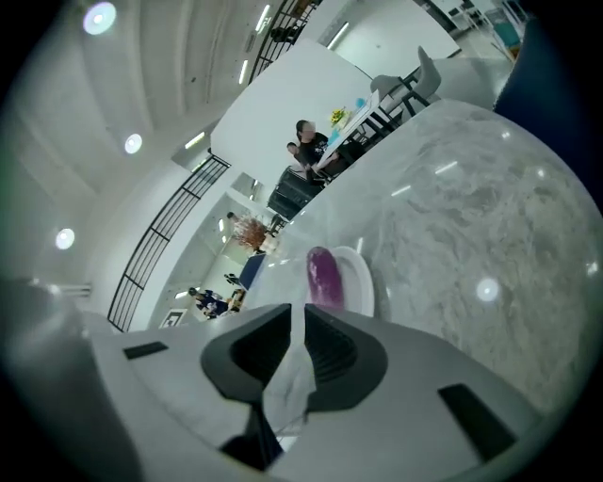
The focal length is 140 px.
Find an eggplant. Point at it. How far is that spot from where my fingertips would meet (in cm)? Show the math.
Where the fingertips would meet: at (291, 305), depth ≈ 10.7 cm
Eggplant: at (323, 273), depth ≈ 19.4 cm
Forward = object depth − fingertip depth = 19.4 − 10.7 = 8.7 cm
Right of the fingertips ≈ 4.0 cm
Down from the fingertips ≈ -0.4 cm
Total distance = √(forward² + right² + down²) = √(8.7² + 4.0² + (-0.4)²) = 9.6 cm
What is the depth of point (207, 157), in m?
4.32
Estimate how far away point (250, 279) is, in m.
1.20
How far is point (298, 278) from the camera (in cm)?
35.1
